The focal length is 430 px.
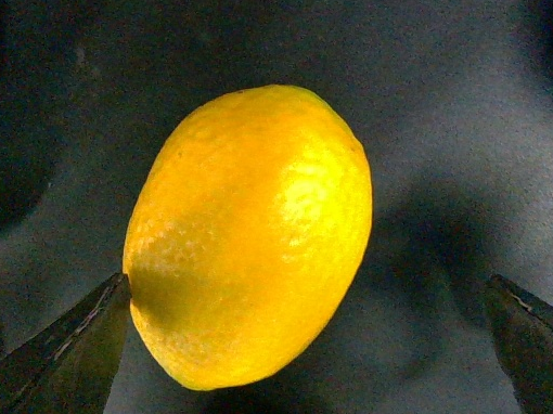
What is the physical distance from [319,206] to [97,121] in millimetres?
101

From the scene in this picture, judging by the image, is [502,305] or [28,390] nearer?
[28,390]

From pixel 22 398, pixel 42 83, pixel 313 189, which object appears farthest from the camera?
pixel 42 83

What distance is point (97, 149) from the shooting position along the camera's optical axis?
0.502ft

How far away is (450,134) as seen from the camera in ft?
0.408

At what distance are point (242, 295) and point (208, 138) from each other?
34mm

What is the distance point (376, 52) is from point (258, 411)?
0.125 meters

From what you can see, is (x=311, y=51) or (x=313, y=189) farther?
(x=311, y=51)

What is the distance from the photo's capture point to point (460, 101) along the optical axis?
4.83 inches

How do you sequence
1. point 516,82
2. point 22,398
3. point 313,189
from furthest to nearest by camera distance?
point 516,82
point 313,189
point 22,398

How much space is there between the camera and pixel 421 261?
13.1cm

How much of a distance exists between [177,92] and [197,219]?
6.9 centimetres

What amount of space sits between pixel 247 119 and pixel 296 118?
10 mm

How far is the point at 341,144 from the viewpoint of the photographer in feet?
0.322

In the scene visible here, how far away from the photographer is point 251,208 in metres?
0.085

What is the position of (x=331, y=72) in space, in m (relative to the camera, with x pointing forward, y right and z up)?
(0.129, 0.016, 0.041)

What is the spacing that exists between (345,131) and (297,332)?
49 mm

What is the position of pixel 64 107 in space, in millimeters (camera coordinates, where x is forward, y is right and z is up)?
(152, -76, 36)

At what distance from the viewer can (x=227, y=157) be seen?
8.8cm

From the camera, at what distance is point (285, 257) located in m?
0.087

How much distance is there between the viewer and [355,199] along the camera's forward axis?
0.315 ft

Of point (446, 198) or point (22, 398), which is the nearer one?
point (22, 398)

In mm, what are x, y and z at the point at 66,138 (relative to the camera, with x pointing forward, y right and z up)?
(154, -76, 25)
